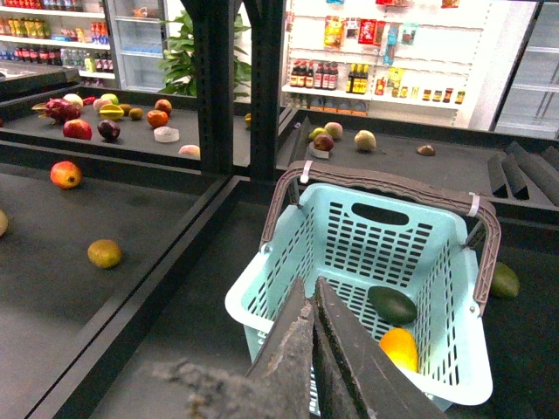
Prompt: Quick one: depth of the spot at (15, 394)?
(A) 0.282m
(B) 0.815m
(C) 0.479m
Response: C

Prompt: Which is the far one, the spot at (462, 378) or the spot at (298, 220)?
(A) the spot at (462, 378)
(B) the spot at (298, 220)
Response: B

Prompt: What's the depth of the spot at (258, 182) in this frame?
(A) 0.489m
(B) 0.967m
Response: B

Prompt: Is the spot at (272, 246) or the spot at (265, 50) the nearer one?
(A) the spot at (265, 50)
(B) the spot at (272, 246)
Response: B

